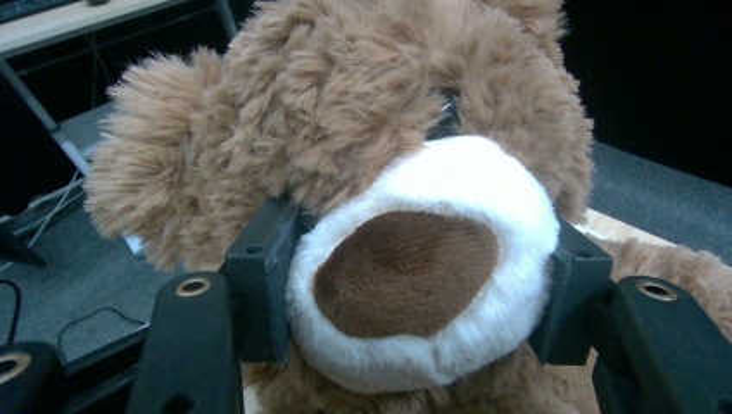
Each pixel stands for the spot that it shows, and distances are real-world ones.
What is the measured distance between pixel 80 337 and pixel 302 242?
1.39 metres

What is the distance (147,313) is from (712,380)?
135.7 cm

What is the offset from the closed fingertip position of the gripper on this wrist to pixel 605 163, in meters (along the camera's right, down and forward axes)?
(0.815, -0.162, 1.170)

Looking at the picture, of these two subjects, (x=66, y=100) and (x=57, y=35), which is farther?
(x=66, y=100)

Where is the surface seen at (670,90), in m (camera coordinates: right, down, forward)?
(0.880, -0.339, 1.073)

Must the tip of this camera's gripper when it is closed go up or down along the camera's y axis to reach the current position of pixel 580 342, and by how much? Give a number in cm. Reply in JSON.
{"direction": "down", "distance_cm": 2.2}

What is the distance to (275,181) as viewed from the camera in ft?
0.31

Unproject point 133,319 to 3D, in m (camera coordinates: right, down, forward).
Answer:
(-0.713, 0.345, 1.143)

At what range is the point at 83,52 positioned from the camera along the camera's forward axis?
139.7 cm

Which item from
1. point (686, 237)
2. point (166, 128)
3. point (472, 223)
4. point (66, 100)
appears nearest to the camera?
point (472, 223)

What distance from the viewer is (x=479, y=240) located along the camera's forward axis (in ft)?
0.26

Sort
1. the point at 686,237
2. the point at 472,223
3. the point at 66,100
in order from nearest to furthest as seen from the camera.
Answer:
the point at 472,223
the point at 686,237
the point at 66,100

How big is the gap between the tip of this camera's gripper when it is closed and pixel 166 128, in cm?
7.8

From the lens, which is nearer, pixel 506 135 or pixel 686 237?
pixel 506 135

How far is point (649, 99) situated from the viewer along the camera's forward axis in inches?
44.22

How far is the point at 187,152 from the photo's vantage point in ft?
0.39

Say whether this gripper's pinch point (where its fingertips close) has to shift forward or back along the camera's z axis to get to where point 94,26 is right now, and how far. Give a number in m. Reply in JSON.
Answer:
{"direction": "forward", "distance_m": 0.837}

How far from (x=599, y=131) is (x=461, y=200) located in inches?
58.18

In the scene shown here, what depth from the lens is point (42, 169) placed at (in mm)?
1562

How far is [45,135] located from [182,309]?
194.4cm

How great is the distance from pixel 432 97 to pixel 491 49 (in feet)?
0.06

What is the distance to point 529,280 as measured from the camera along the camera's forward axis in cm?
7.8

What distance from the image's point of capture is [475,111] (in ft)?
0.28

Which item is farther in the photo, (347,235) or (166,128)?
(166,128)

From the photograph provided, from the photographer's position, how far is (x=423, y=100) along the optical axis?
86 mm

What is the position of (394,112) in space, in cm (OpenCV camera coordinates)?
(0.6, -2.2, 8.5)

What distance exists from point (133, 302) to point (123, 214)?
1.31 meters
